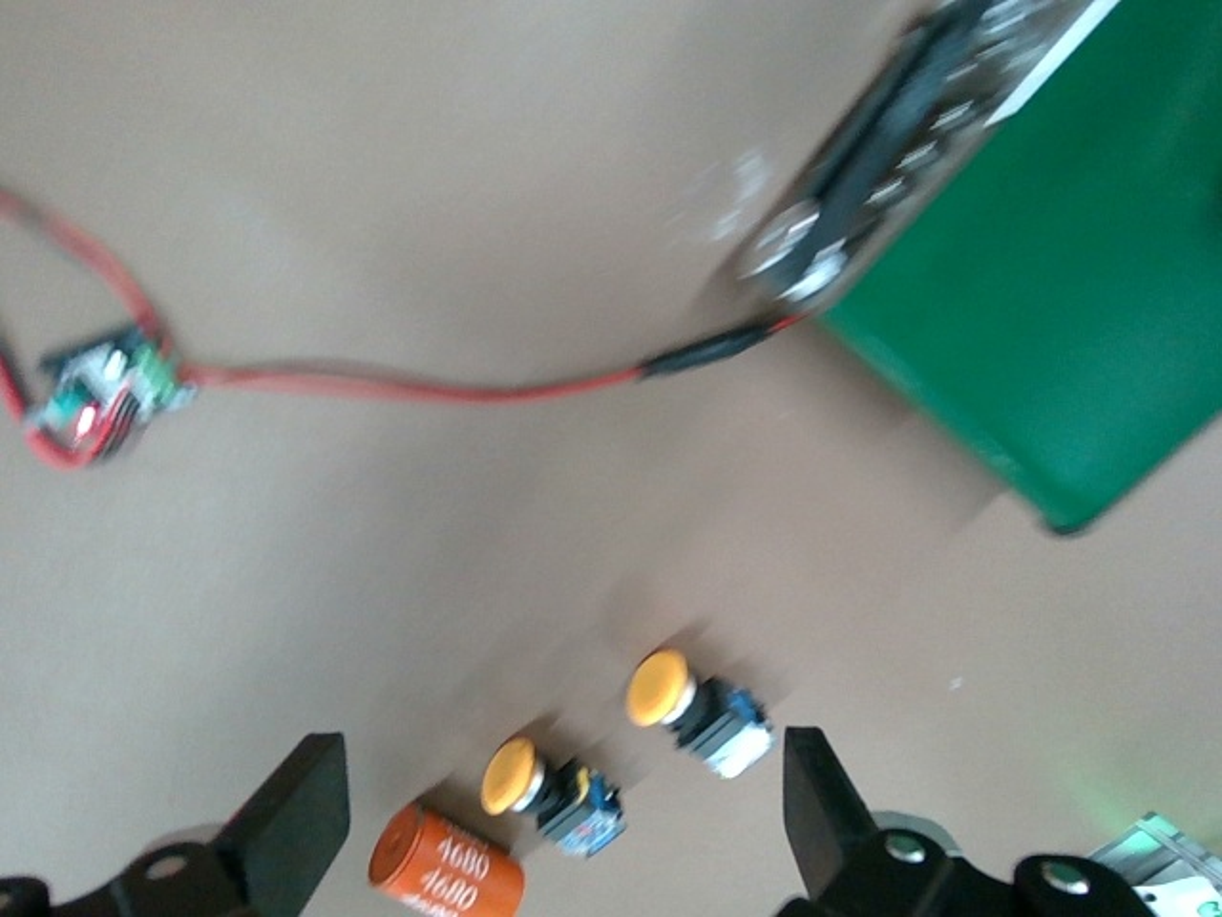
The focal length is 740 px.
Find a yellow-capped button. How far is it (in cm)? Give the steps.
Location: (663, 682)
Edge pixels: (659, 650), (659, 723)
Size in the image = 723 - 650 = 73 px
Real size ≈ 3.6 cm
Distance = focal length · real size / size in the image = 740 · 3.6 / 73 = 36.5 cm
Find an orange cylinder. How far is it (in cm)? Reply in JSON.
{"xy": [430, 864], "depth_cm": 40.2}
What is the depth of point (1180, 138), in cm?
23.1
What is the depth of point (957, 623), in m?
0.404
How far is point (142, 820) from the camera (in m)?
0.416
